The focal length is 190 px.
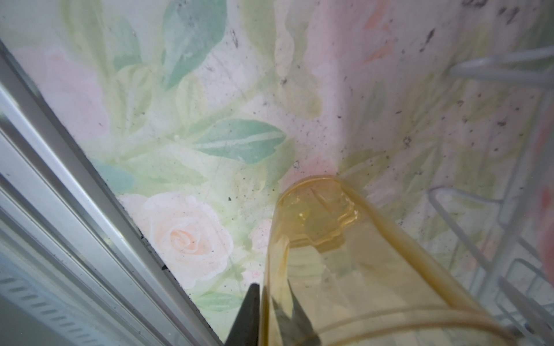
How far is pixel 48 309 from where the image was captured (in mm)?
178

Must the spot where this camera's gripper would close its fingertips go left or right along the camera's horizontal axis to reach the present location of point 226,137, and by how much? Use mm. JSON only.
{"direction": "left", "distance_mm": 26}

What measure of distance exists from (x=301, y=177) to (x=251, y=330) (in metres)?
0.086

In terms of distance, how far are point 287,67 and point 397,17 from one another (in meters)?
0.055

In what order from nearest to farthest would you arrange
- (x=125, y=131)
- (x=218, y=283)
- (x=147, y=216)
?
(x=125, y=131)
(x=147, y=216)
(x=218, y=283)

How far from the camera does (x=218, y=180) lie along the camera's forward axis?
0.418 feet

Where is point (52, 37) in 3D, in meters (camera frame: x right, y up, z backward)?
(-0.099, 0.063, -0.089)

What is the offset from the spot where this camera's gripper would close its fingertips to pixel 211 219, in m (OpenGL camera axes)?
(-0.043, 0.026, -0.048)

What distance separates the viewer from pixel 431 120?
11.6 centimetres

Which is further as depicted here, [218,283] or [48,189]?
[218,283]

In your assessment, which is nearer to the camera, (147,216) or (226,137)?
(226,137)

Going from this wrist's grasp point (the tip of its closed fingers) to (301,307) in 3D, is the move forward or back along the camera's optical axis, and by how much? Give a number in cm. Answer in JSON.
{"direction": "back", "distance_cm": 2.4}

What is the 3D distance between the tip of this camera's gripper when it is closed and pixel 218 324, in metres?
0.155

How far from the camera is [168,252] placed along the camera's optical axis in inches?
6.10

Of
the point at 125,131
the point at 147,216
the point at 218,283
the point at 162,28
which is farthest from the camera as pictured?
the point at 218,283

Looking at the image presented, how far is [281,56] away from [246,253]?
132mm

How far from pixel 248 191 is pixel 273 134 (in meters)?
0.040

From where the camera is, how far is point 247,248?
0.517 feet

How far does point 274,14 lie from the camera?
8.9 cm

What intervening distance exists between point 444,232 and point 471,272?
72mm

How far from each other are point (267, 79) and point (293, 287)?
94 millimetres

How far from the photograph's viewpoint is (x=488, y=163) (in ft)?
0.432

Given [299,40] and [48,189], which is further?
[48,189]

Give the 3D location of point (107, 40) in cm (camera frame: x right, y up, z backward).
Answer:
(-7.6, 6.2, -9.0)

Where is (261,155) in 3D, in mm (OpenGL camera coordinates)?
(-6, 16, -121)

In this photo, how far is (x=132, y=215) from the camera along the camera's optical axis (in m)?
0.137

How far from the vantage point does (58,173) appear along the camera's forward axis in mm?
121
